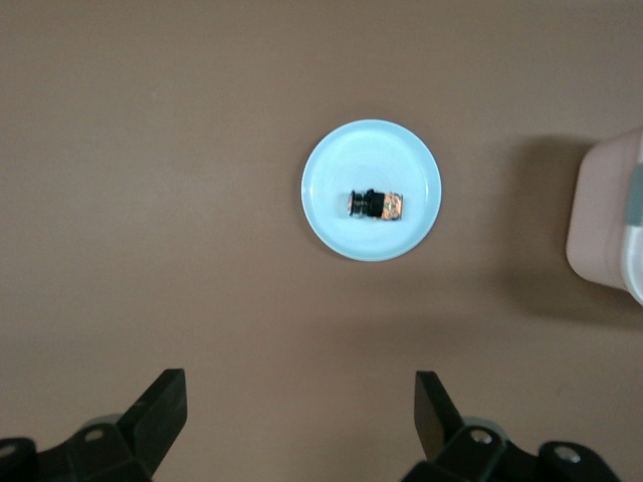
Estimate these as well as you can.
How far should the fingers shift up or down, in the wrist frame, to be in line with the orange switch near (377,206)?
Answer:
up 3.2 in
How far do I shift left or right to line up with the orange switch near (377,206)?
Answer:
right 3.0 in
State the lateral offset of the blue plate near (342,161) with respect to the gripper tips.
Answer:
right 1.3 in
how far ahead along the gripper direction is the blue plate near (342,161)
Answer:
around 14.8 in
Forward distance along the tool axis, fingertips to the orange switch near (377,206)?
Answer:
around 13.7 in
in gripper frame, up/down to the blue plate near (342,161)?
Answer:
up 5.7 in
